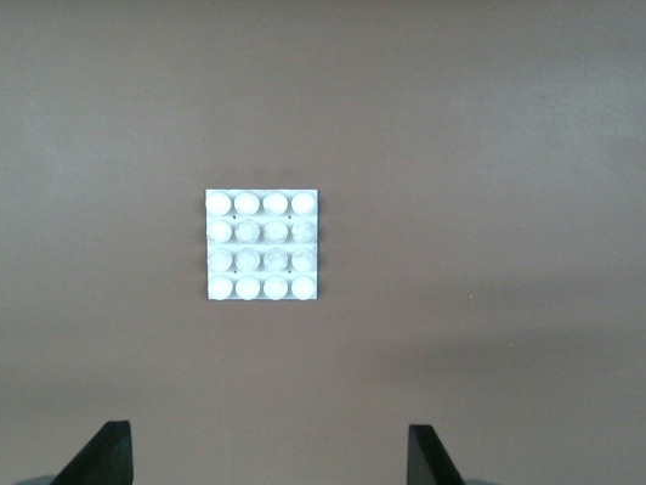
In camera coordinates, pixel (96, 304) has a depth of 545 mm.
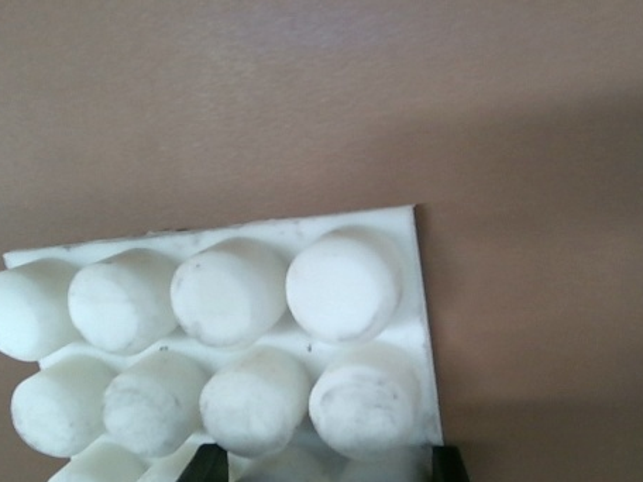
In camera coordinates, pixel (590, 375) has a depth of 138 mm.
